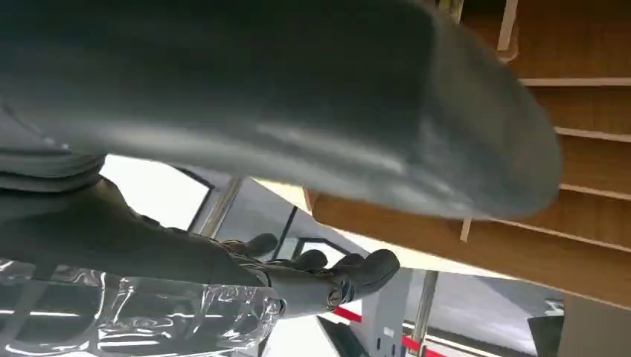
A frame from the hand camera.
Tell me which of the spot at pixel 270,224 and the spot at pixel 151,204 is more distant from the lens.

As for the spot at pixel 270,224 and the spot at pixel 151,204, the farther away is the spot at pixel 270,224.

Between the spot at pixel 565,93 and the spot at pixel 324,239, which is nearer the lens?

Looking at the spot at pixel 324,239 and the spot at pixel 565,93, what sits nearer the lens is the spot at pixel 565,93.

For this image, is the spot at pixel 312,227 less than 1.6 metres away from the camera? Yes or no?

no

